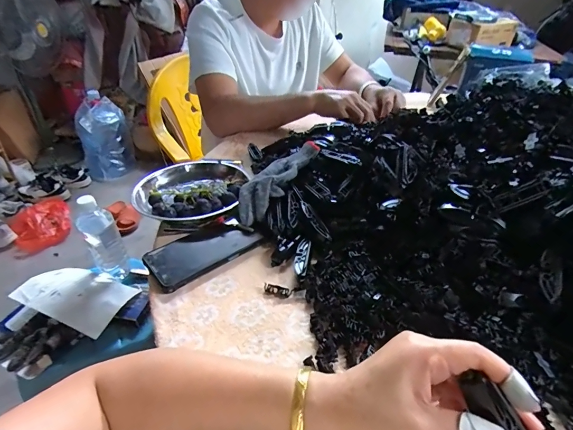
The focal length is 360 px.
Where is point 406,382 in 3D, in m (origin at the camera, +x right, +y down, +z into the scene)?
(0.072, 0.101, 0.215)

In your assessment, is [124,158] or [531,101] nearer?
[531,101]

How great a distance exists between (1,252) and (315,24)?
5.904ft

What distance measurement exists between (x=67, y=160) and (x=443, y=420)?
2894mm

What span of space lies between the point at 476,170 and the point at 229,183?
1.170 ft

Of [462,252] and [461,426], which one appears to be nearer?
[461,426]

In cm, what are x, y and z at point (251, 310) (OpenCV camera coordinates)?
(-4.0, 11.0, 41.2)

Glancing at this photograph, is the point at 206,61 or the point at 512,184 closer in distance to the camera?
the point at 512,184

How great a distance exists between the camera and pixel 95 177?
7.836 feet

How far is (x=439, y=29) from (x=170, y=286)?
233.4 cm

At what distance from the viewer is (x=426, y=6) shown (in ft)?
7.629

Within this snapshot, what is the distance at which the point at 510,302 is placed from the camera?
1.218ft

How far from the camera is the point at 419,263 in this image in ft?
1.360

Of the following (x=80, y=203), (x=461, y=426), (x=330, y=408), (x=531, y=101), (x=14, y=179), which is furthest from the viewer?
(x=14, y=179)

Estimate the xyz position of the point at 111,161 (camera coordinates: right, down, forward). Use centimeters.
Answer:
(-115.4, -35.3, 235.1)

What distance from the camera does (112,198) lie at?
2.102 m

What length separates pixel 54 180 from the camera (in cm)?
223.2

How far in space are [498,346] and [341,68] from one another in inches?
38.50

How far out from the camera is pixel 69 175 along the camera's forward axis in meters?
2.267

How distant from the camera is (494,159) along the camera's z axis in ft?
1.405

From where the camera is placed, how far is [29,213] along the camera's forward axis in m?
1.906

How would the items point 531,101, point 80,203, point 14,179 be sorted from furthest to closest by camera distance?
point 14,179 → point 80,203 → point 531,101

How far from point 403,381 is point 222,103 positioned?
762 millimetres
